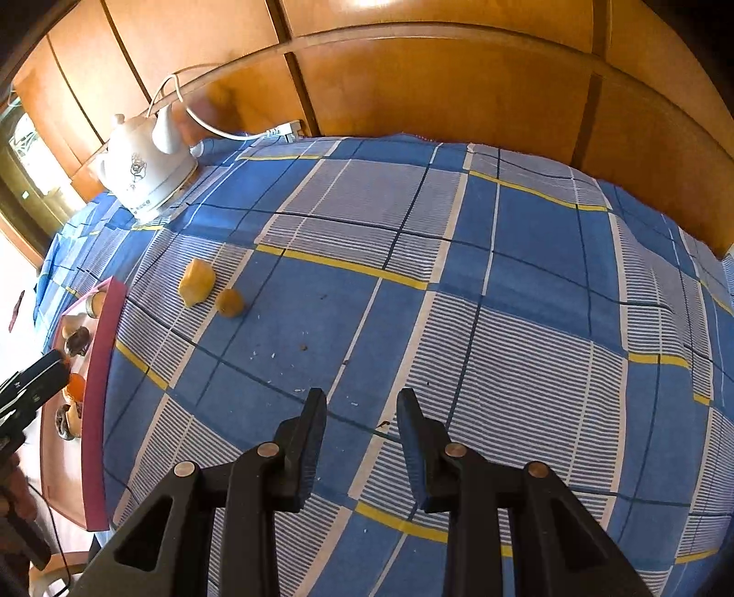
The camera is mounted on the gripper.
Am I right that the spot at pixel (473, 244) is closer to the camera than the spot at pixel (253, 441), or not? Answer: no
Am I right that the spot at pixel (356, 177) is closer to the camera than the spot at pixel (242, 377), or not? Answer: no
Am I right that the spot at pixel (224, 437) is closer to the camera than the spot at pixel (182, 323), or not? Answer: yes
Estimate how far from the lens the spot at pixel (241, 418) is. [centimetres] Answer: roughly 17.8 centimeters
Report the point-to-point distance between the spot at pixel (224, 437) and the spot at pixel (182, 323). [centimetres] Answer: roughly 11.9 centimeters
Based on this photo, what's the distance between the spot at pixel (473, 244) and the spot at pixel (241, 418)? [centimetres] Answer: roughly 22.2 centimeters
